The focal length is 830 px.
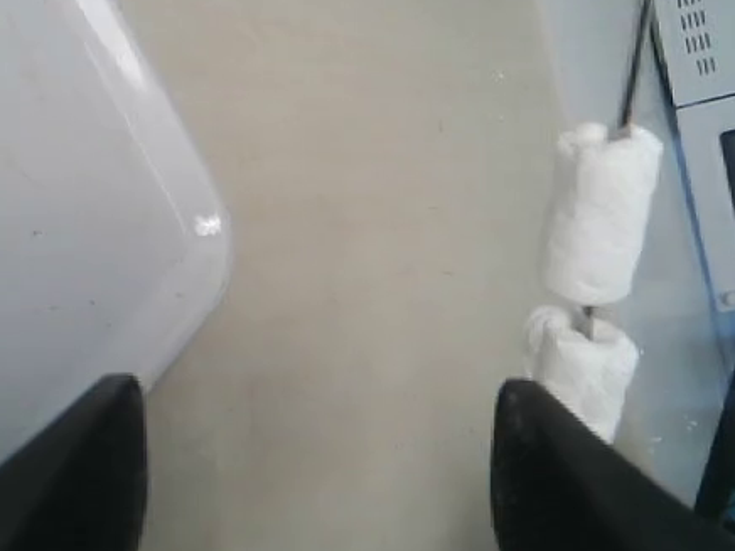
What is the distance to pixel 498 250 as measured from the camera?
1.979 ft

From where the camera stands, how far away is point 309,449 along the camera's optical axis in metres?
0.352

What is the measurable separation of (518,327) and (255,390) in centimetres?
32.1

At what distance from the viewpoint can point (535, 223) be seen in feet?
2.265

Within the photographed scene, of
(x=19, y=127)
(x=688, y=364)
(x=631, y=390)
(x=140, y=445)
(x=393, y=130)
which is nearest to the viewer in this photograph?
(x=140, y=445)

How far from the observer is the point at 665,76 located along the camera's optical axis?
1.374 meters

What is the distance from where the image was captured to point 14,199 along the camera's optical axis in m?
0.236

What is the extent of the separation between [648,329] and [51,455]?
3.128 ft

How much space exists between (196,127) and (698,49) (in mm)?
1211

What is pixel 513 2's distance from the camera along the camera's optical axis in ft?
2.470

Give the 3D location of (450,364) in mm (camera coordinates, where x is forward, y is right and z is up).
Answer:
(495, 48, -52)

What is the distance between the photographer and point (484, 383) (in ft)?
1.751

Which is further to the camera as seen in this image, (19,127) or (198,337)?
(198,337)

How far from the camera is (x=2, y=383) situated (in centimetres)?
22.4

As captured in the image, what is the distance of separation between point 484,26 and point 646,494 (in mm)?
623

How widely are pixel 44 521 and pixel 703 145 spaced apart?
1.417 meters

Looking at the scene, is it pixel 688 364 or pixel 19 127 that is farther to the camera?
pixel 688 364

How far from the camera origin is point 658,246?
3.655 ft

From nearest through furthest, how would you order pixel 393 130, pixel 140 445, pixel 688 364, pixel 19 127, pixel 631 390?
pixel 140 445, pixel 19 127, pixel 393 130, pixel 631 390, pixel 688 364

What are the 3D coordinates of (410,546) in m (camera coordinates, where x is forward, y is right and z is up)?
(0.414, 0.020, -0.130)

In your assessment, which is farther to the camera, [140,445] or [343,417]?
[343,417]

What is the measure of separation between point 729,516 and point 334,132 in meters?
1.369

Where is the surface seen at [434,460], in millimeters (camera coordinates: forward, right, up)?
(453, 35, -98)
